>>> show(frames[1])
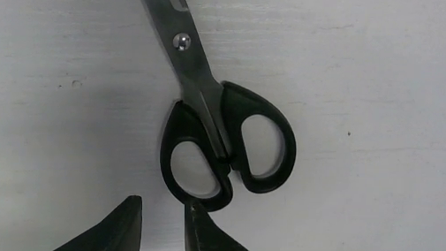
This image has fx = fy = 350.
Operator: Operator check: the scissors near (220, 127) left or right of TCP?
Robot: Easy: right.
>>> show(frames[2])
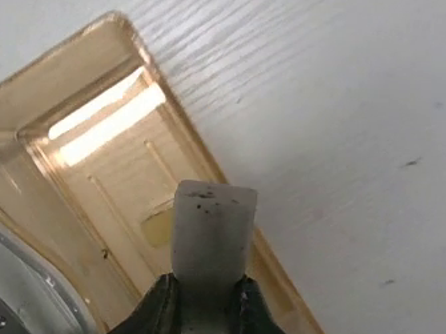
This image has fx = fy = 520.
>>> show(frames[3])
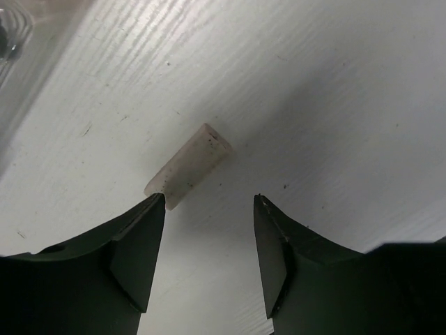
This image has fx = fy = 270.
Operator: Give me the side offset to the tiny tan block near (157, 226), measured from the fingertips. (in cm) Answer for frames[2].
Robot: About 3.1 centimeters left, I think.
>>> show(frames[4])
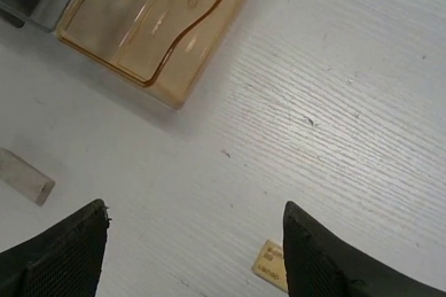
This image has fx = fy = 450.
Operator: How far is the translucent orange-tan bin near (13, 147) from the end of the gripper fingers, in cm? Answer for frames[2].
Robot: 14.9 centimeters, roughly.
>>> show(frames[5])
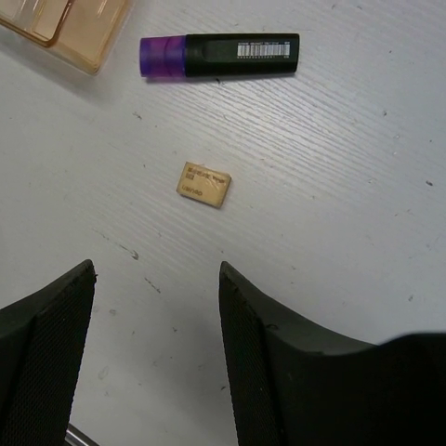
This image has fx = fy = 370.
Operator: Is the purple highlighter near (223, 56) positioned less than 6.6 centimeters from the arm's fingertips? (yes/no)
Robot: no
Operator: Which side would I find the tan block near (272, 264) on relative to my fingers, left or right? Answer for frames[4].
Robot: The tan block near (272, 264)? right.
